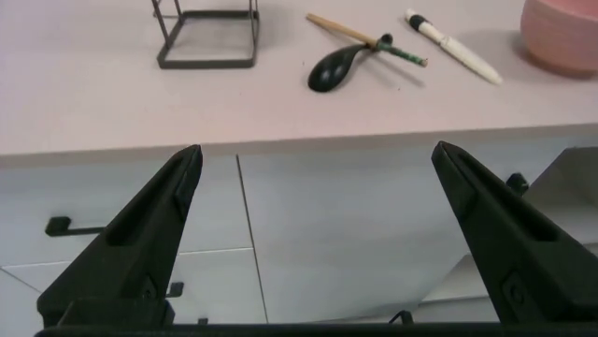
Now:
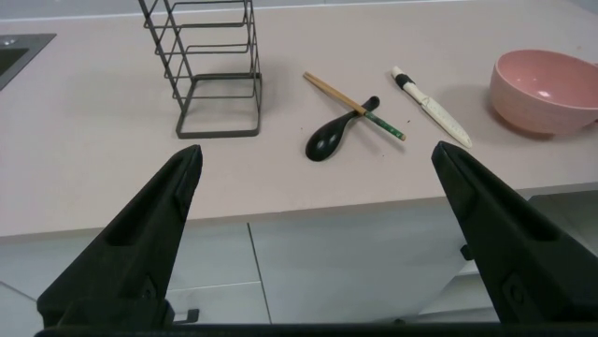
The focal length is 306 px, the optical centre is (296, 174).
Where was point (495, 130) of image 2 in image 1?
[527, 70]
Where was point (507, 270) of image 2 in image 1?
on the gripper
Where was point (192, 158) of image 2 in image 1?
on the gripper
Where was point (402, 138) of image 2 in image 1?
[422, 63]
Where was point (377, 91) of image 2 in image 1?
[389, 32]
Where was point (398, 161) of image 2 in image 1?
[416, 95]
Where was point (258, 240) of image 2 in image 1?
[249, 184]
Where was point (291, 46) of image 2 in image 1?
out of view
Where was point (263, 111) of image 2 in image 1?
[259, 46]
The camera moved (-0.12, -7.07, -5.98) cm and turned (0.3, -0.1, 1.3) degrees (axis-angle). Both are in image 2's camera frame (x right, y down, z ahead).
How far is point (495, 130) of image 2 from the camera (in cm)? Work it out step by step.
Match in image 1: (527, 70)
Lens distortion: small
Corrected for the turn = (527, 70) rotated by (-0.3, 0.1, -1.3) degrees = (525, 66)
Disparity in y = 66 - 130 = -64 px
Pixels from centre = 66 - 174 = -108 px
Depth = (focal length × move down - pixels from centre × move ahead) / disparity = (306 × (-7.07) - (-108) × (-5.98)) / (-64) = (-2163.42 - 645.84) / (-64) = -2809.26 / (-64) = 43.9 cm
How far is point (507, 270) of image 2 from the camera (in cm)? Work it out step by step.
Match in image 1: it moves with the camera, so can't triangulate
Estimated depth ≈ 8.2 cm
